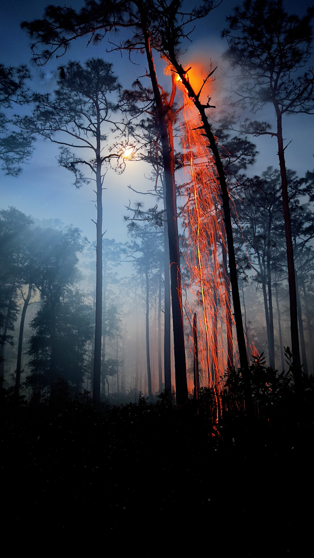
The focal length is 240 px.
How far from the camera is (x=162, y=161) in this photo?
9.18m

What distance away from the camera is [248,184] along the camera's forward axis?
1070 cm

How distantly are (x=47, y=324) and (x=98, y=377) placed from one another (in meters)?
9.19

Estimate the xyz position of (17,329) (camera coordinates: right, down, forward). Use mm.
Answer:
(-21022, 7661, 36594)

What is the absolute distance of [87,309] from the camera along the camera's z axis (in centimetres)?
2177

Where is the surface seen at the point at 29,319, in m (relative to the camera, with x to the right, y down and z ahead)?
(-20.56, 6.58, 39.25)

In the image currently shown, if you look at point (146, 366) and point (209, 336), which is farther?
point (146, 366)

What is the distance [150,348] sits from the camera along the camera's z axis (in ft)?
152

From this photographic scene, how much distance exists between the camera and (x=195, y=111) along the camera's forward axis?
645 centimetres

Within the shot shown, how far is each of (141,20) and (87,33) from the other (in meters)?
1.84

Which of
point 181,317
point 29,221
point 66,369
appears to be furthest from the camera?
point 29,221

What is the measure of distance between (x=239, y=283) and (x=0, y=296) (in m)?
25.6

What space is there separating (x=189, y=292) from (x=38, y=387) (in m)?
12.3

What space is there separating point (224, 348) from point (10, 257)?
695 inches

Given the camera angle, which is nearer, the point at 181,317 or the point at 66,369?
the point at 181,317

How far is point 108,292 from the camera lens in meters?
33.2

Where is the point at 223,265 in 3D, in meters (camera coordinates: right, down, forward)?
(3.70, -0.78, 13.61)

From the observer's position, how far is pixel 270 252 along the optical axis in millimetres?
18750

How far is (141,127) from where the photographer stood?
985 cm

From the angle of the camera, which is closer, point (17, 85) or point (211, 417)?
point (211, 417)

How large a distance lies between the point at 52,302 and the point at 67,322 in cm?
196

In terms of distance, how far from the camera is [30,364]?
17234 millimetres

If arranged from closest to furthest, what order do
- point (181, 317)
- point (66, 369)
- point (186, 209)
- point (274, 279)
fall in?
1. point (181, 317)
2. point (186, 209)
3. point (66, 369)
4. point (274, 279)
